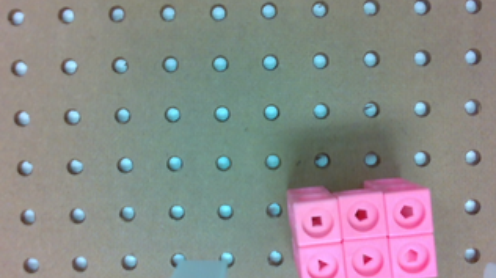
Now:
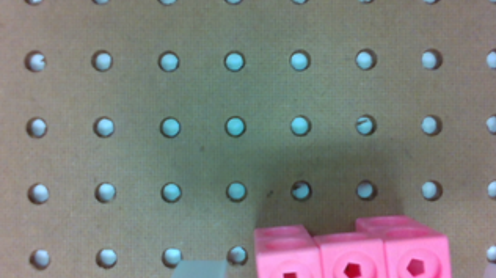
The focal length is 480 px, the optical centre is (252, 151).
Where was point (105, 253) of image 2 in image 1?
[175, 208]
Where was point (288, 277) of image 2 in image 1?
[314, 219]
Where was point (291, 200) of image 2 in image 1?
[314, 167]
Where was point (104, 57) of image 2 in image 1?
[171, 61]
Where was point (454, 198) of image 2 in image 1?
[439, 164]
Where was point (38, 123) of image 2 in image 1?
[123, 112]
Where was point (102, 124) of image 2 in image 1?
[171, 112]
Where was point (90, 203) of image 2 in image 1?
[163, 171]
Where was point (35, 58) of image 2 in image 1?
[120, 63]
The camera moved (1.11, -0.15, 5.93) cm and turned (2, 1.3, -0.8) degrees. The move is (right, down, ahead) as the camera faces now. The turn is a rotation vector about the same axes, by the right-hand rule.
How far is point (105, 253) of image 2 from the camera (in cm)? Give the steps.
Match in image 1: (175, 208)
Lens distortion: small
Without the rotation = (175, 208) rotated by (-2, -1.3, 0.8) degrees = (162, 224)
Parallax in x = 162 − 105 = 57 px
Pixels from centre = 162 − 252 = -90 px
Depth = (focal length × move right − pixels from centre × move ahead) ÷ parallax = (480 × 1.11 − (-90) × 5.93) ÷ 57 = (532.8 − (-533.7)) ÷ 57 = 1066.5 ÷ 57 = 18.7 cm
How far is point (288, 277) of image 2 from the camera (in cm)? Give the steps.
Match in image 1: (314, 219)
Lens distortion: small
Without the rotation = (314, 219) rotated by (-2, -1.3, 0.8) degrees = (302, 237)
Parallax in y = 237 − 277 = -40 px
Pixels from centre = 237 − 151 = 86 px
Depth = (focal length × move down − pixels from centre × move ahead) ÷ parallax = (480 × (-0.15) − 86 × 5.93) ÷ (-40) = (-72 − 509.98) ÷ (-40) = -581.98 ÷ (-40) = 14.5 cm
